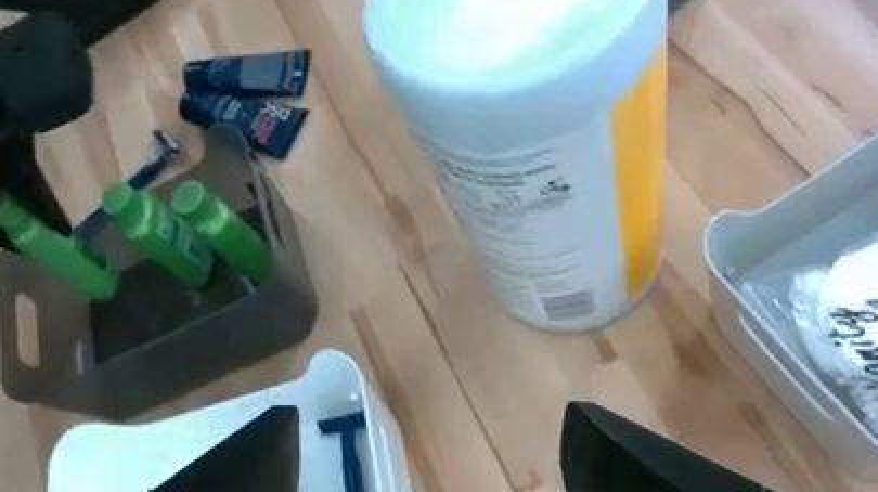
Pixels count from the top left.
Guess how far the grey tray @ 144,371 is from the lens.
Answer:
About 42.8 cm from the camera.
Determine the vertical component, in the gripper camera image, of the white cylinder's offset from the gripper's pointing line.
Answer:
A correction of 6.7 cm up.
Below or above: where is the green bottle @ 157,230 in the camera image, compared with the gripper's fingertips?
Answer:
The green bottle @ 157,230 appears above the gripper's fingertips in the camera image.
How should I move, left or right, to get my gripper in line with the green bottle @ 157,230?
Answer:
Easy: left.
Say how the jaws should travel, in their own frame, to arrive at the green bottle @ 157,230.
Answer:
It's 15.3 cm left, 4.8 cm down and 35.0 cm forward in the gripper's frame.
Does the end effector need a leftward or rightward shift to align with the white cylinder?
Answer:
Right.
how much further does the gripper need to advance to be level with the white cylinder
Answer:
The white cylinder is 16.0 cm ahead.
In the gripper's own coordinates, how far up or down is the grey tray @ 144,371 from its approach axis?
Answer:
The TCP, moving up or down in the end effector's frame to center on the grey tray @ 144,371, needs to go 12.2 cm down.
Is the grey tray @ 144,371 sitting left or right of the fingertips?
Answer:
Should be left.
